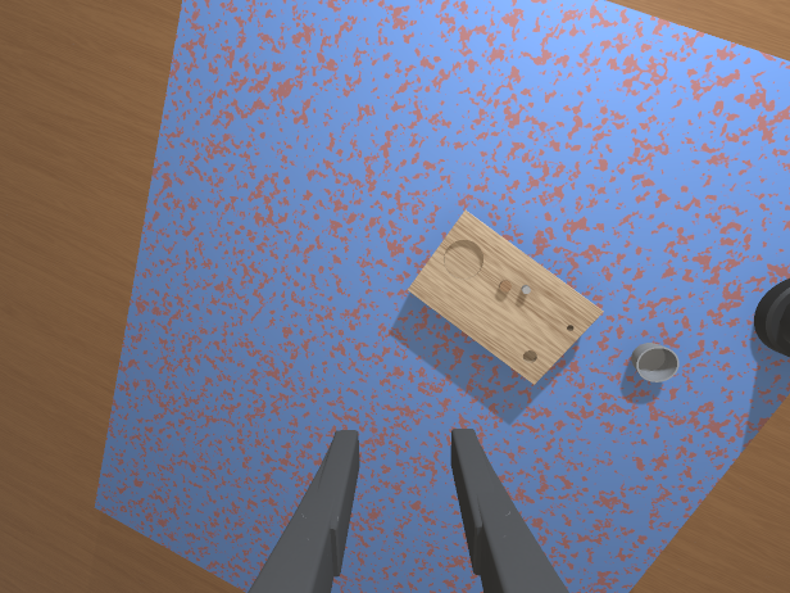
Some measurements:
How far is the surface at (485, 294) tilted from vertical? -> 90 deg
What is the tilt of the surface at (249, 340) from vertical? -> 90 deg
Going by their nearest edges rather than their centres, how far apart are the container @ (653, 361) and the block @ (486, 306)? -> 7 centimetres
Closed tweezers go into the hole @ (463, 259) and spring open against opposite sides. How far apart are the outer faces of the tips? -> 4 centimetres
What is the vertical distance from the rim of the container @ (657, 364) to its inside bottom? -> 2 centimetres
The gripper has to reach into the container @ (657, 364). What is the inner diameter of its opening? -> 4 centimetres
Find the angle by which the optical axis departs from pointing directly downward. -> 17 deg
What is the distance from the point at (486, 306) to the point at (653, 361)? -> 21 centimetres
